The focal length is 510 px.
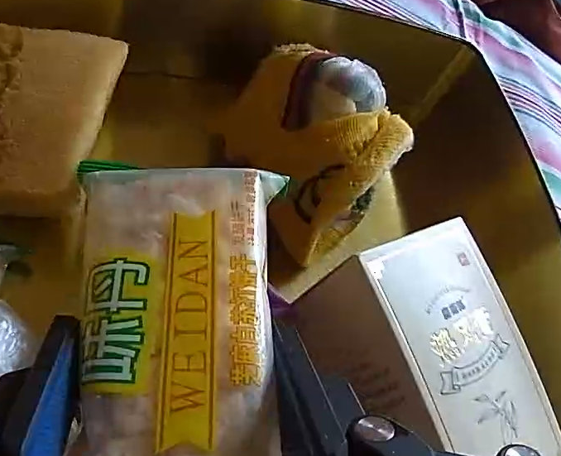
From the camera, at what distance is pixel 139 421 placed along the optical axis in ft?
0.301

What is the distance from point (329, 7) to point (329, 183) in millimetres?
75

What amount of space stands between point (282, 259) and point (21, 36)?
0.406ft

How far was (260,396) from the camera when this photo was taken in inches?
3.95

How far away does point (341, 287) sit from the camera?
0.472 feet

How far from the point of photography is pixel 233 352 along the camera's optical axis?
0.104m

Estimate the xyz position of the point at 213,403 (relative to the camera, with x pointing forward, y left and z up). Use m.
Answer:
(0.097, 0.012, -0.035)

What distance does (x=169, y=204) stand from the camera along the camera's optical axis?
0.402 ft

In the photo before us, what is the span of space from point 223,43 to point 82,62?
66 mm

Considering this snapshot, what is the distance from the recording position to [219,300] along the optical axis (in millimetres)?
110

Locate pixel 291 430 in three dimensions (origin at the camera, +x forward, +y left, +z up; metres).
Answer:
(0.091, -0.003, -0.038)

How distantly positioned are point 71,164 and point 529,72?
34.1cm

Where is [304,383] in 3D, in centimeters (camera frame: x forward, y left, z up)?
(9.5, -0.5, -3.0)

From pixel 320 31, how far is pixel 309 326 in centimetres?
12.0

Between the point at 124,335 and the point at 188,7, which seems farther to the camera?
the point at 188,7

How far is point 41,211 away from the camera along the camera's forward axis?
14.2cm

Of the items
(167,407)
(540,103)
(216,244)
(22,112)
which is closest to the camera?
(167,407)

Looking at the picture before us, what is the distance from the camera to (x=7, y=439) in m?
0.068

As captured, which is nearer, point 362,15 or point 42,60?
point 42,60

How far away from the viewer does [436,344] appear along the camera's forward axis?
0.134 m

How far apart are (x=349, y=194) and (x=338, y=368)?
56mm

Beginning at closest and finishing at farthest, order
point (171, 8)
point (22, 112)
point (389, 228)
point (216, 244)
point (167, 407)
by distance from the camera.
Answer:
1. point (167, 407)
2. point (216, 244)
3. point (22, 112)
4. point (171, 8)
5. point (389, 228)

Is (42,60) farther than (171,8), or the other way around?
(171,8)
